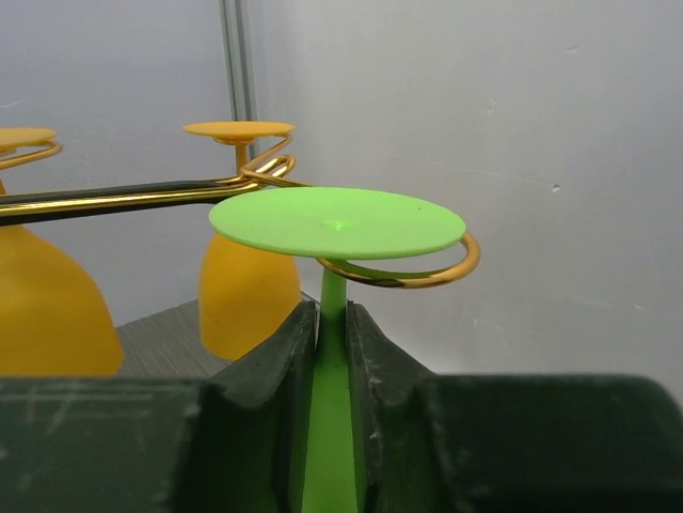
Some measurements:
* **depth of the spot at pixel (118,328):** 58.1 centimeters
* **the spot at pixel (59,71) distance to camera:** 50.9 centimeters
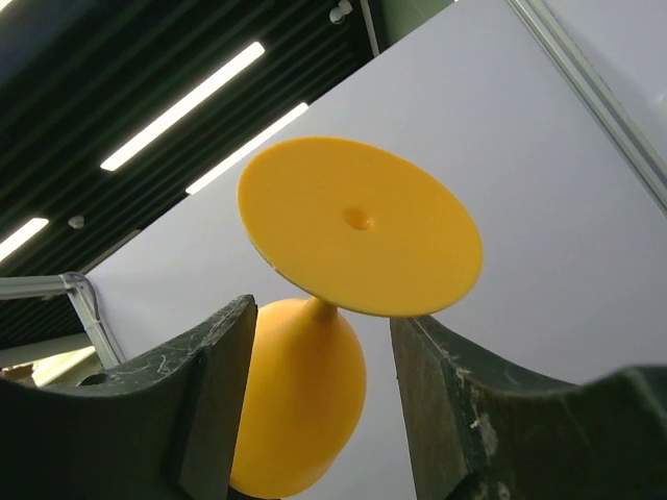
* **depth of the spot at pixel (18,266):** 293.0 centimeters
* **the spot at pixel (30,346) distance to camera:** 336.7 centimeters
